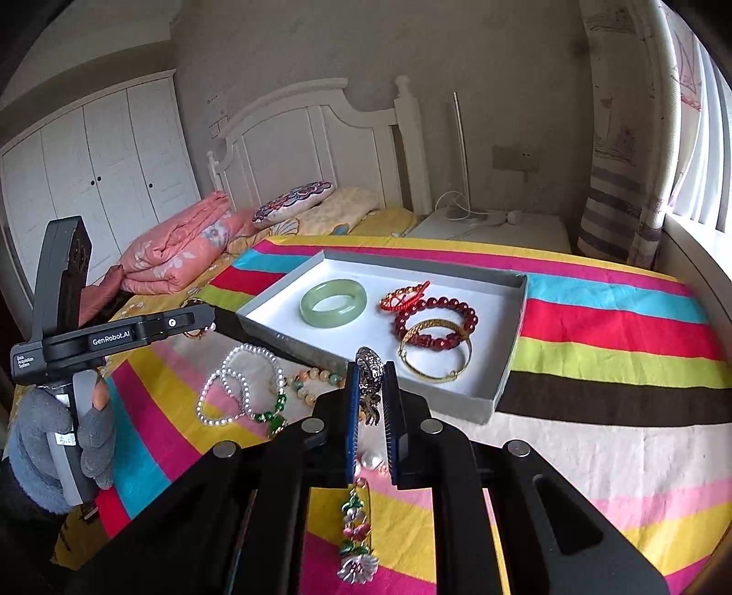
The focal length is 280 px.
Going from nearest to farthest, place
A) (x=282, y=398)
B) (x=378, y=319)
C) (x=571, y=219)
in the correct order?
(x=282, y=398) < (x=378, y=319) < (x=571, y=219)

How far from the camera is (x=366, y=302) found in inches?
12.42

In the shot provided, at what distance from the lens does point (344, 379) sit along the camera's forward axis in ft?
0.769

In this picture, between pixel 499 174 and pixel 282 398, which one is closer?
pixel 282 398

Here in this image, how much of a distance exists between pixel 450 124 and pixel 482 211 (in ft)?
1.164

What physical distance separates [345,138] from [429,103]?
0.397 metres

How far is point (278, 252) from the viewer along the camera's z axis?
54.5cm

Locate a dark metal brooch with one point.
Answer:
(371,366)

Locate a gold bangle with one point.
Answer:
[435, 355]

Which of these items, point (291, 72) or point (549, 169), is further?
point (291, 72)

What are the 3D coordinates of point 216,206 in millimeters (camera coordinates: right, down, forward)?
(-726, -462, 1156)

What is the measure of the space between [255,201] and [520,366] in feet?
5.755

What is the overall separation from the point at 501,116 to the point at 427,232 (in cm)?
52.4

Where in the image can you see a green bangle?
[333,303]

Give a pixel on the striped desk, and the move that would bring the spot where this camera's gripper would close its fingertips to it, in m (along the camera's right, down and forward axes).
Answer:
(595, 330), offset (0.230, -0.009, 0.087)

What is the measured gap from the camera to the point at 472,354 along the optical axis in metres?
0.233

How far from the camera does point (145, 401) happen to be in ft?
0.816

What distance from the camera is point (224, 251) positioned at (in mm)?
1185

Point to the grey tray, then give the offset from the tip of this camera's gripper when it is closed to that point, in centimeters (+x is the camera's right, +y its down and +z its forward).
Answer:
(488, 359), offset (10.2, 1.2, 9.5)

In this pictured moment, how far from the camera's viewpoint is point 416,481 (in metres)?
0.064

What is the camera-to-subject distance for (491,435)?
168 mm

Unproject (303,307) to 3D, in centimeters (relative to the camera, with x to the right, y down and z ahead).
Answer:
(-7.3, 0.6, 31.4)
